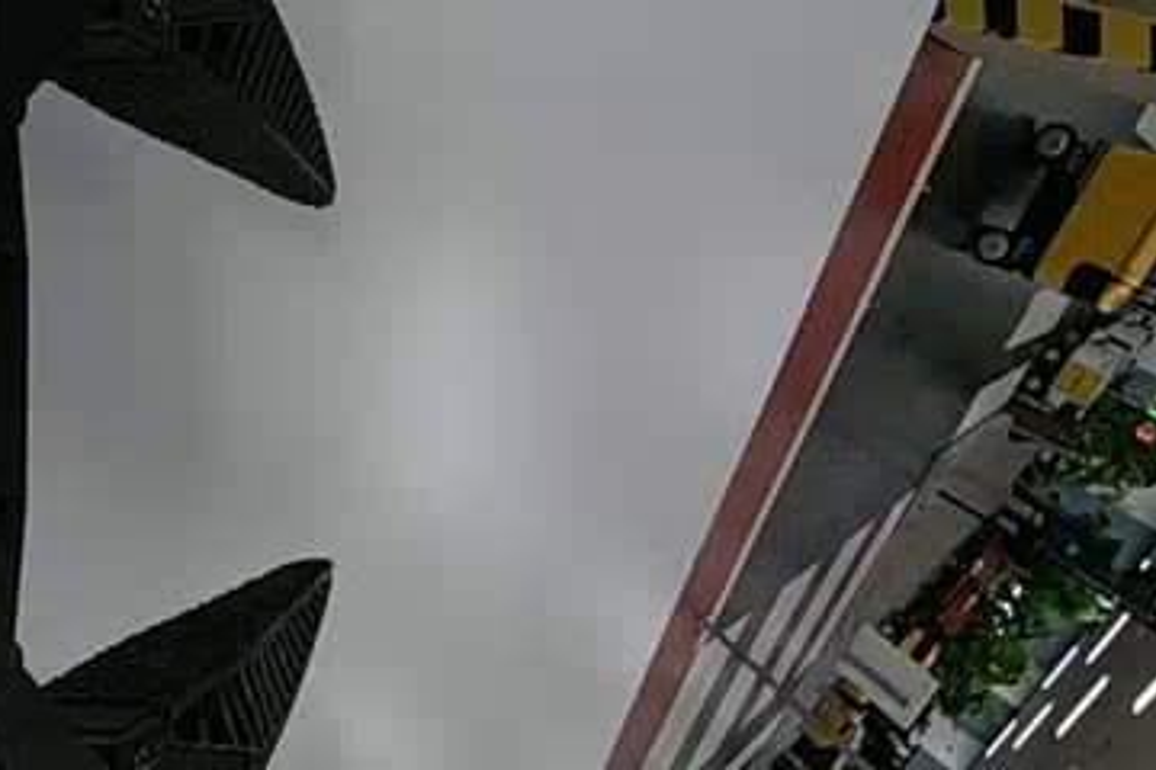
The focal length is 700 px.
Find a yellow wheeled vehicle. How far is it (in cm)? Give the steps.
Position in the image: (1080, 226)
Edge pixels: (1058, 289), (1116, 146)
Size in pixels = √((1116 − 1058)² + (289 − 146)²) = 154 px
Real size ≈ 68.6 cm
Depth = focal length × real size / size in pixels = 700 × 68.6 / 154 = 311.8 cm
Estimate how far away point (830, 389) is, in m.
3.109
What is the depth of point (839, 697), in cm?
708.5
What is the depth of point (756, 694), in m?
4.969
